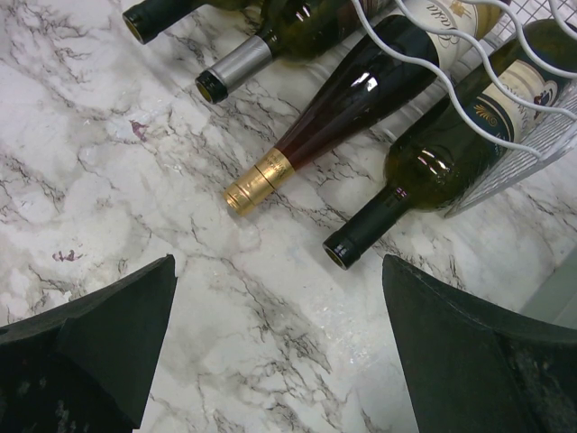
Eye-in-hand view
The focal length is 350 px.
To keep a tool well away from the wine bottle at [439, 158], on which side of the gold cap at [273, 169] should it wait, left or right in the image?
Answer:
left
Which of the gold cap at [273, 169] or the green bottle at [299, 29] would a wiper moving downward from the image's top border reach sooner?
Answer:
the green bottle
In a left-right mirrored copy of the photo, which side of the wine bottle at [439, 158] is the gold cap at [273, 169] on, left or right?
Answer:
right
